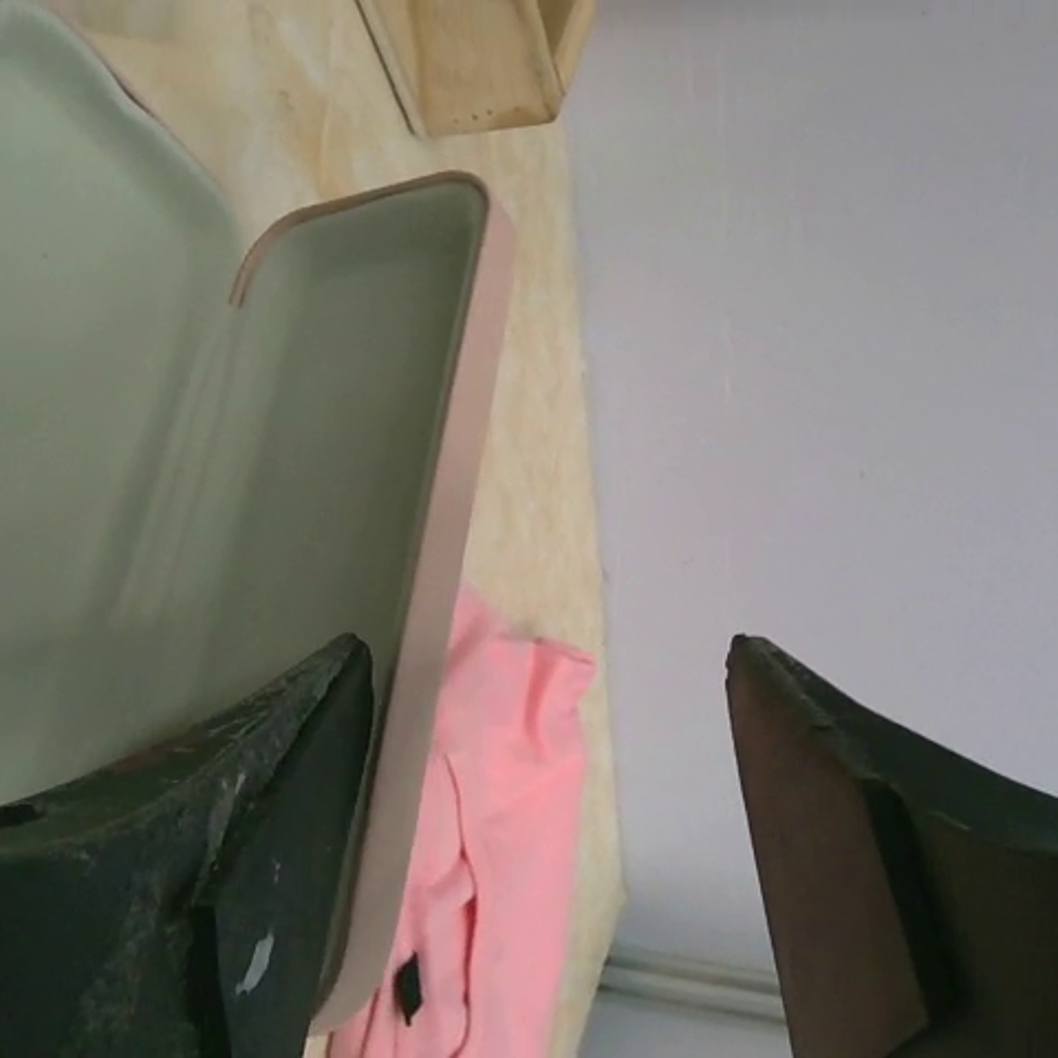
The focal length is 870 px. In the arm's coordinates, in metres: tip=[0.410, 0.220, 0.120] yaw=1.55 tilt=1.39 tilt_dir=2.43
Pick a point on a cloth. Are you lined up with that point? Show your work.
Cloth: at (486, 904)
Going straight down, the gripper lands at: (235, 636)
Error right in the picture: about 0.181 m
Error up in the picture: about -0.131 m
Picture right, in the arm's axes = (cos(yaw), sin(yaw)) = (cos(1.55), sin(1.55)) = (0.021, 1.000)
Picture up, in the arm's axes = (-sin(yaw), cos(yaw)) = (-1.000, 0.021)
Move = error right * picture right + error up * picture up = 0.181 * (0.021, 1.000) + (-0.131) * (-1.000, 0.021) = (0.135, 0.178) m
Target = tip + move = (0.410, 0.220) + (0.135, 0.178) = (0.545, 0.398) m
Length of the move = sqrt(0.135^2 + 0.178^2) = 0.223 m
Lined up (within 0.02 m)? 0.223 >= 0.02, so no
